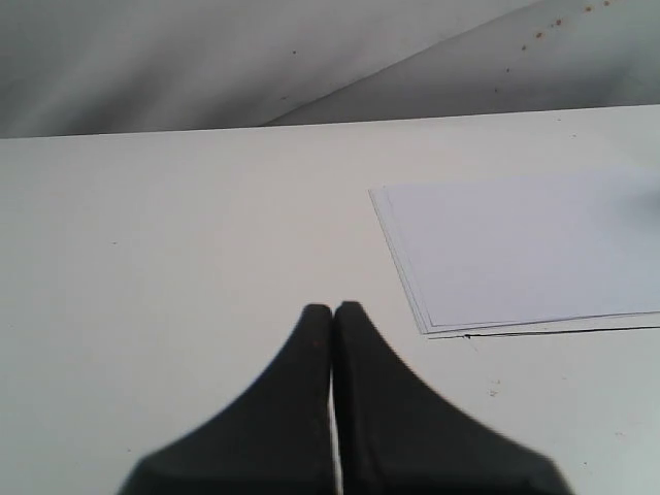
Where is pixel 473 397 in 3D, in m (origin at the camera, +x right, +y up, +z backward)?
(0.094, -0.111, -0.328)

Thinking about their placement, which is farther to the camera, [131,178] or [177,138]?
[177,138]

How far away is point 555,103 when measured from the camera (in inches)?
31.37

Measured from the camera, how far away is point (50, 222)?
49.9 centimetres

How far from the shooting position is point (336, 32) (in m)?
0.703

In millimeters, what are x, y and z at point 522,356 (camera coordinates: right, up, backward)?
(135, -91, -354)

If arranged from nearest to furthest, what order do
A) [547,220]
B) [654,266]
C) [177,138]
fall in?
[654,266]
[547,220]
[177,138]

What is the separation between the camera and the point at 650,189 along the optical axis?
52.6cm

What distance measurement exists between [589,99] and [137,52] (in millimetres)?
674

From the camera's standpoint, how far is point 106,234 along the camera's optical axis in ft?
1.575

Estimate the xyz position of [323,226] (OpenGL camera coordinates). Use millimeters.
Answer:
(-5, -2, -485)

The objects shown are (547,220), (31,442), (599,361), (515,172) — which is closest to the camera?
(31,442)

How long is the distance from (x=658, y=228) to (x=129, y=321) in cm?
46.6

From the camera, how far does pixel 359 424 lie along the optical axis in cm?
6.9

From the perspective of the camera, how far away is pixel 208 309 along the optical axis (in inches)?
15.60

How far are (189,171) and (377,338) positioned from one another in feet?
1.700

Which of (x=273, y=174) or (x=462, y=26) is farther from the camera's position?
(x=462, y=26)

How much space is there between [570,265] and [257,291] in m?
0.264

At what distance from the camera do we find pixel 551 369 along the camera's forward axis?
34.5cm

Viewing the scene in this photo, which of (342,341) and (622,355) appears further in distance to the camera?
(622,355)

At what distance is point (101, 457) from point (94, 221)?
261 millimetres

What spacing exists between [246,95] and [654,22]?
1.949ft

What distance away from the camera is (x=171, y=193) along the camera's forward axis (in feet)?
1.772
